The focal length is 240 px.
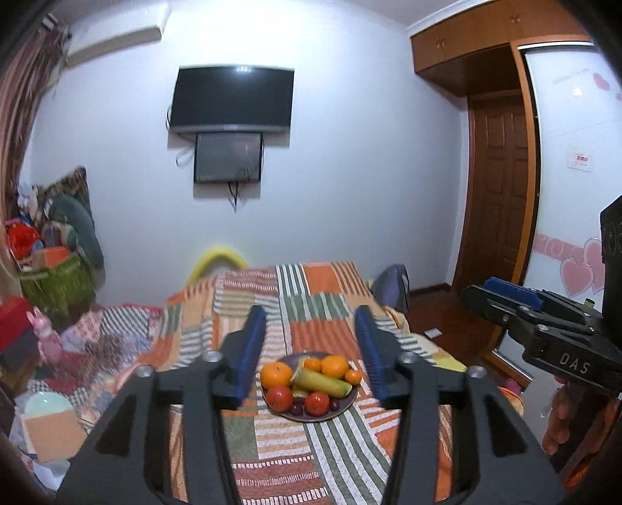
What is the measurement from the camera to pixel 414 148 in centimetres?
167.5

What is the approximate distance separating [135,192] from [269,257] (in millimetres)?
978

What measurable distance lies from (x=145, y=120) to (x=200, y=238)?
85.8 centimetres

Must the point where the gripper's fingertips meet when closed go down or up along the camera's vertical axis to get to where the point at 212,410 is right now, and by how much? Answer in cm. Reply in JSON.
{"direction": "down", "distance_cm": 1.8}

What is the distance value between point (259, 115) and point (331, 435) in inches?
57.14

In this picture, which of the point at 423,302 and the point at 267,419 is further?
the point at 423,302

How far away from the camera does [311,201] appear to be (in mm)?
1526

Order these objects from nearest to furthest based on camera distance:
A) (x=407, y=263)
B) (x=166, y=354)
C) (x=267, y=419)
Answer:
(x=267, y=419)
(x=166, y=354)
(x=407, y=263)

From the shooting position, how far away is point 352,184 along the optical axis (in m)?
1.588

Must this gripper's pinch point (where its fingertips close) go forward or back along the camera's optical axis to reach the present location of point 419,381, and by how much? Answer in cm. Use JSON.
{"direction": "back", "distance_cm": 5.7}

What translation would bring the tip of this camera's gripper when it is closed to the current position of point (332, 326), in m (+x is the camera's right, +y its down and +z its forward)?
(0.055, 0.176, 0.509)

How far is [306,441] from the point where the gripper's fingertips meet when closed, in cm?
32.1

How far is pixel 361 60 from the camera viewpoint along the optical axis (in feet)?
4.388

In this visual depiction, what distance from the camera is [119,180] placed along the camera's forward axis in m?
1.073

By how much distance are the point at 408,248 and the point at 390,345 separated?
6.458 ft

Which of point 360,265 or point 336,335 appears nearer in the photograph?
point 336,335

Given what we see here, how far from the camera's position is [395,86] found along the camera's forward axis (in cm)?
147.5

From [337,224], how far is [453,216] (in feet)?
4.124

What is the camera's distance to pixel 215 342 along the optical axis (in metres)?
0.495

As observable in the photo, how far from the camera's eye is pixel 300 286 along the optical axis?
79.3 cm

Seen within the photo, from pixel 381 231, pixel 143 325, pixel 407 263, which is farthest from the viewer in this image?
pixel 407 263

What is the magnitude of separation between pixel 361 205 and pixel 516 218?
1.318 meters

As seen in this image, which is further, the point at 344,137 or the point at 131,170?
the point at 344,137

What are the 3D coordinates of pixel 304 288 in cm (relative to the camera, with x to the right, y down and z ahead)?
(-2.7, 12.4, 78.5)

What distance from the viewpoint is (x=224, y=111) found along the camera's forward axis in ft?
3.711

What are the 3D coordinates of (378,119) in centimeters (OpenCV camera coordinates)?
(48.7, -96.1, 151.6)

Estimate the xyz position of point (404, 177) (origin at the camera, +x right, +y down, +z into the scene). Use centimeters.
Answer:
(71.8, -57.4, 171.1)
